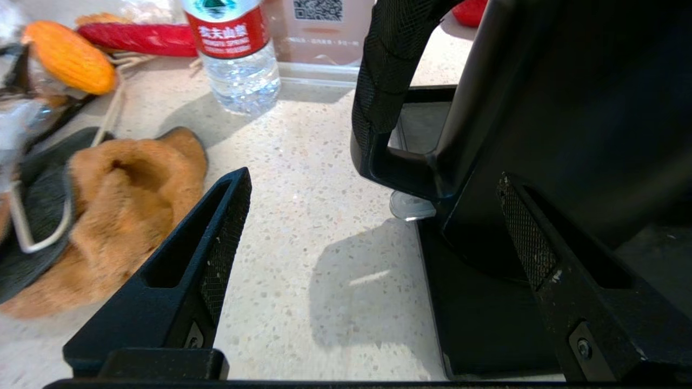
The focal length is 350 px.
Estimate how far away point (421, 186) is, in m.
0.205
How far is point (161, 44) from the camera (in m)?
0.359
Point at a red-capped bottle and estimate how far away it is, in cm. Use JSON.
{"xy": [237, 54], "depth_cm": 28.1}
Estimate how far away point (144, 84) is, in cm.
36.0
